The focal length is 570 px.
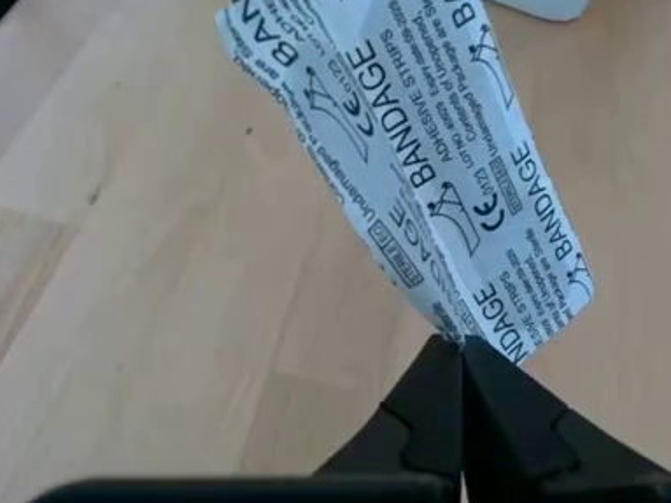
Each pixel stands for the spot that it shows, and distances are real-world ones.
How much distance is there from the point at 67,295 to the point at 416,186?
0.182 meters

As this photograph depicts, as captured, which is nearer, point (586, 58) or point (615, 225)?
point (615, 225)

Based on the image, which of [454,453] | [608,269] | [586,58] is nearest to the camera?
[454,453]

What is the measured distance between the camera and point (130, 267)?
245mm

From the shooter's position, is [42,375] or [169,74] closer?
[42,375]

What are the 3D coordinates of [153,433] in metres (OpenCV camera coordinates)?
(-0.064, 0.065, 0.209)

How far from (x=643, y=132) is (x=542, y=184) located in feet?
0.779

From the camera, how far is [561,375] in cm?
22.4

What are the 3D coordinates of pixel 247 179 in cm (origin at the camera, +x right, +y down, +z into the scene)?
(-3.9, -3.3, 27.1)

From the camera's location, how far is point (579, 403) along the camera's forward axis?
21.8cm

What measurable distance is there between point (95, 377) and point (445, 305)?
6.41 inches

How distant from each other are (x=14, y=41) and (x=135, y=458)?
0.227 m

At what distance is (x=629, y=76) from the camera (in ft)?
1.062

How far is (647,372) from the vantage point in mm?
226

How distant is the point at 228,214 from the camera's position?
26.0 cm

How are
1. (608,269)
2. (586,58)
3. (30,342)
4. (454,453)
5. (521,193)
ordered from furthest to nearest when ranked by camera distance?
(586,58) → (608,269) → (30,342) → (521,193) → (454,453)

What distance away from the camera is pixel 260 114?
0.292 meters

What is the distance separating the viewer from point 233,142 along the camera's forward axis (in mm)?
282

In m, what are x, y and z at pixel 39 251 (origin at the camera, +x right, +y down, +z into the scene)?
(-0.119, 0.000, 0.247)

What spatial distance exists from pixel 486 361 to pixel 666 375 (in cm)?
18.3

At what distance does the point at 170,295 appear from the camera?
0.238 m

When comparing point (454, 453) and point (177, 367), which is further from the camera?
point (177, 367)

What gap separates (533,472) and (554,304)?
64mm
